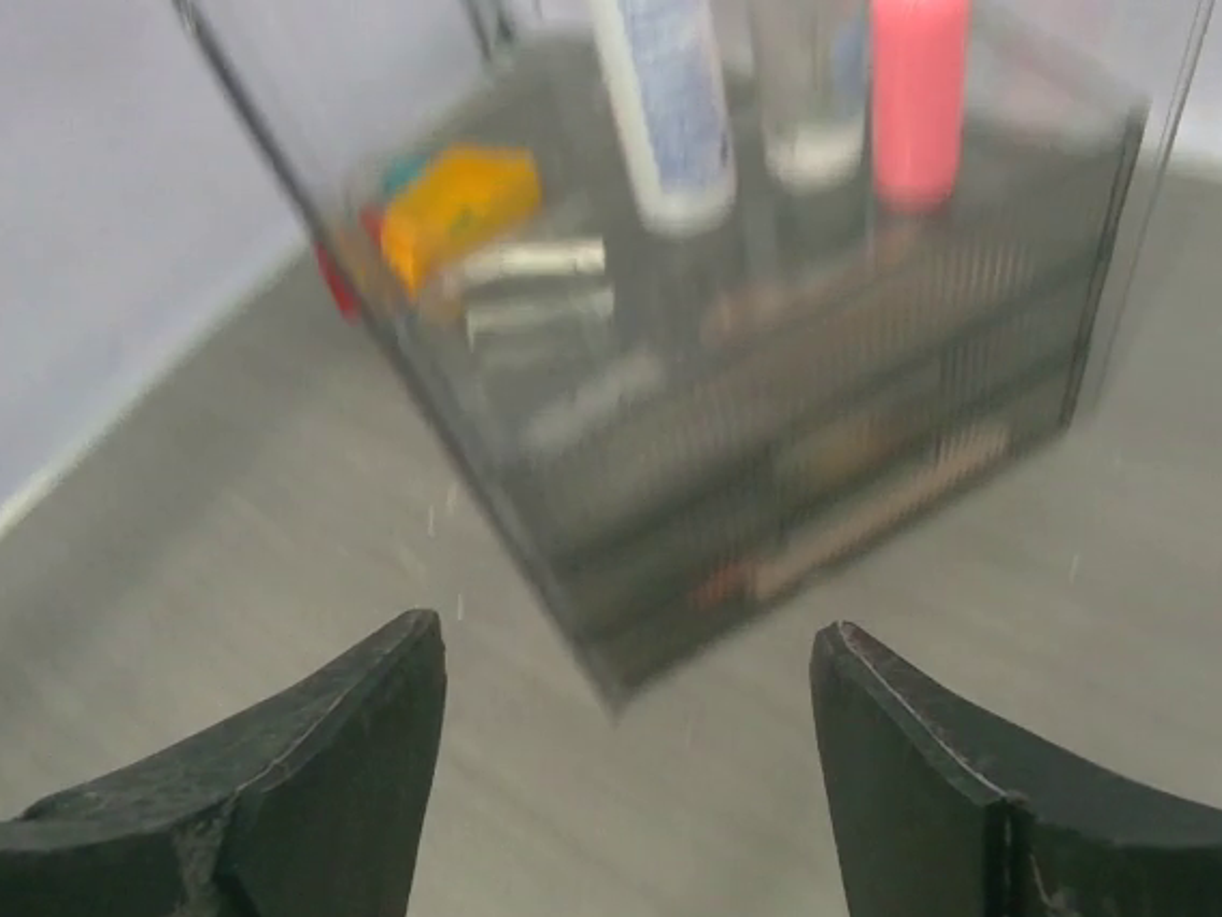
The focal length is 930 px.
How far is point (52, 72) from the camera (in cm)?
54.0
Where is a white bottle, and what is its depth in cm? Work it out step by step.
Pixel: (657, 41)
Opposite edges: (616, 121), (725, 102)
Span in the image = √((725 - 616)² + (121 - 102)²) = 111 px
True span ≈ 4.2 cm
Depth = focal length · true span / span in the image = 930 · 4.2 / 111 = 35.2 cm
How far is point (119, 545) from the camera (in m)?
0.505
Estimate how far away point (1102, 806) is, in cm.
7.3
